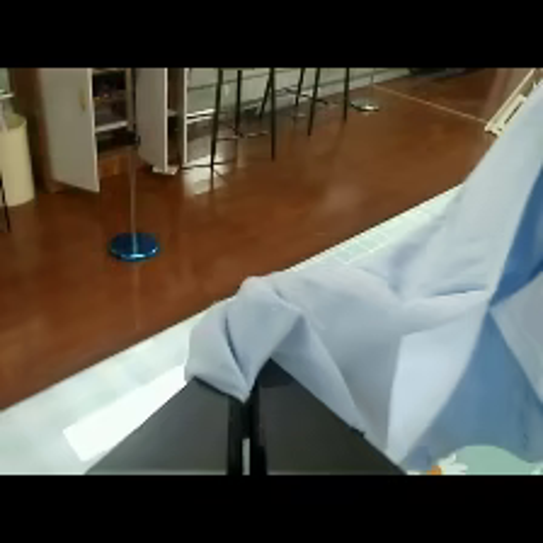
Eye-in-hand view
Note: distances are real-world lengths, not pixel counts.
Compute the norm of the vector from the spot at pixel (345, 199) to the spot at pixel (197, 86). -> Close to 97 cm.
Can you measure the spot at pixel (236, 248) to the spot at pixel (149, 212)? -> Roughly 47 cm.
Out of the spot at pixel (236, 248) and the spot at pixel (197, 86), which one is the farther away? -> Probably the spot at pixel (197, 86).
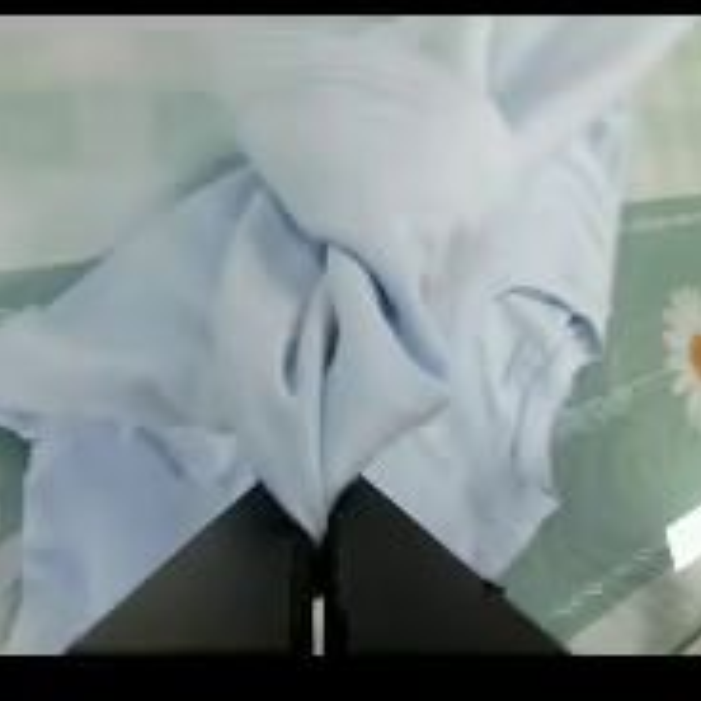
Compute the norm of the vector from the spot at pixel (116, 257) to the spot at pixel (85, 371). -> Close to 6 cm.
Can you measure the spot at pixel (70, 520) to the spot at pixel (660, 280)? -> Roughly 53 cm.
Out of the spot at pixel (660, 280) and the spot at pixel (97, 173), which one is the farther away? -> Probably the spot at pixel (660, 280).
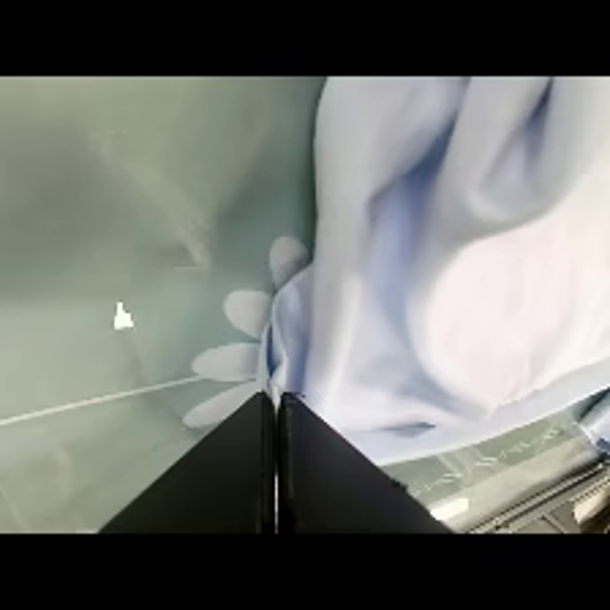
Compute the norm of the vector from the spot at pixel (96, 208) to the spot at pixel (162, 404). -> Close to 7 cm.
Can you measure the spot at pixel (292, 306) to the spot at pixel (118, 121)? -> Roughly 8 cm.
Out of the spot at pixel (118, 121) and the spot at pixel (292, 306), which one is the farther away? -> Probably the spot at pixel (292, 306).
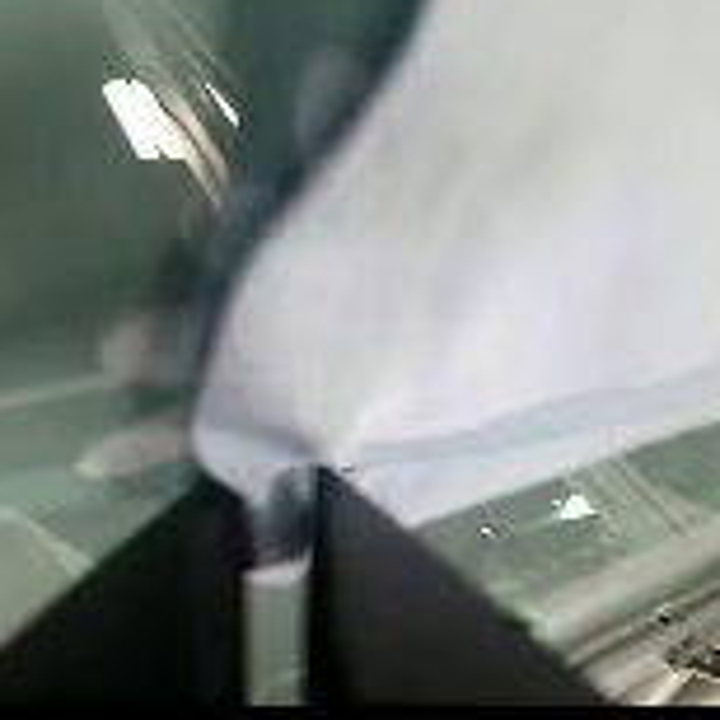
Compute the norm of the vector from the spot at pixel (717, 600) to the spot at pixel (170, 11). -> Close to 41 cm.
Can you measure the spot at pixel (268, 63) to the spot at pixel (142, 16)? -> Roughly 2 cm.
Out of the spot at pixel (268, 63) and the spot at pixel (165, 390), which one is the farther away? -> Probably the spot at pixel (165, 390).
